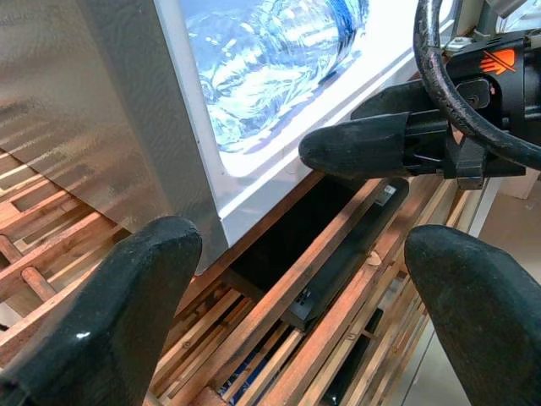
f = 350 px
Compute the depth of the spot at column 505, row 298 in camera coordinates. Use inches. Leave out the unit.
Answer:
2.4
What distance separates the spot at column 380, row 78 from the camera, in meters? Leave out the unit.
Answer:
0.272
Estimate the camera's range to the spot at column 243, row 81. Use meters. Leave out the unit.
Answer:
0.197
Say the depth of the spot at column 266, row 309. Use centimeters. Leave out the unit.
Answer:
16.1
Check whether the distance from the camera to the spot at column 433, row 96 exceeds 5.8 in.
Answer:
no
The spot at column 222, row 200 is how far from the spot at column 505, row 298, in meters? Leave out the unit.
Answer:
0.124
